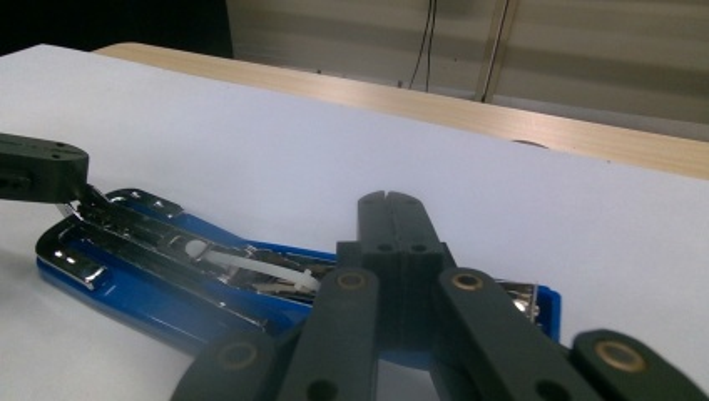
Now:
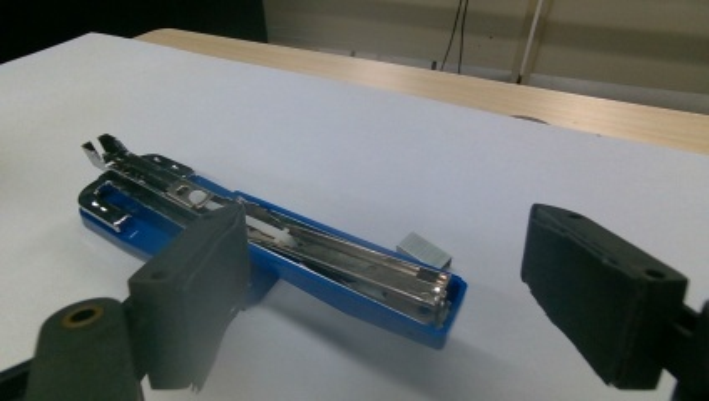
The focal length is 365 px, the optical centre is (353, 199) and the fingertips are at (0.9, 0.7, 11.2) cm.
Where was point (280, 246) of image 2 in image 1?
[303, 292]
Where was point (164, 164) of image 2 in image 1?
[145, 200]
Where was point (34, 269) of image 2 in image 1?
out of view
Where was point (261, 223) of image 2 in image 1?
[279, 268]
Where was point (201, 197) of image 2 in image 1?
[200, 249]
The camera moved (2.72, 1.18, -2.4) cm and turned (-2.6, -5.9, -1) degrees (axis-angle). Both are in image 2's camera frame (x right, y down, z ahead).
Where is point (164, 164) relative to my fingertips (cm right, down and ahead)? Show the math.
In image 1: (145, 200)
Lens distortion: small
Without the rotation = (145, 200) rotated by (2.6, 5.9, 1) degrees = (192, 181)
Parallax in x = 192 - 164 = 28 px
Pixels from centre = 192 - 353 = -161 px
Depth = (focal length · move right - pixels from centre · move ahead) / parallax = (365 · 2.72 - (-161) · (-2.4)) / 28 = (992.8 - 386.4) / 28 = 606.4 / 28 = 21.7 cm
Right of the camera = (x - centre x) · depth / focal length = (164 - 353) · 21.7 / 365 = -11.2 cm
Down from the camera = (y - centre y) · depth / focal length = (164 - 199) · 21.7 / 365 = -2.1 cm
Offset = (right, down, depth) - fingertips = (-11.2, -2.1, 21.7) - (0.9, 0.7, 11.2) = (-12.1, -2.8, 10.5) cm
Between the fingers? no
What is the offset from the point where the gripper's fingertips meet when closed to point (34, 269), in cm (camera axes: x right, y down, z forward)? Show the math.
In image 1: out of view, so can't triangulate
Estimated depth ≈ 18.6 cm
Right of the camera ≈ -16.5 cm
Down from the camera ≈ 3.6 cm
Offset = (right, down, depth) - fingertips = (-16.5, 3.6, 18.6) - (0.9, 0.7, 11.2) = (-17.4, 2.9, 7.4) cm
Between the fingers? no
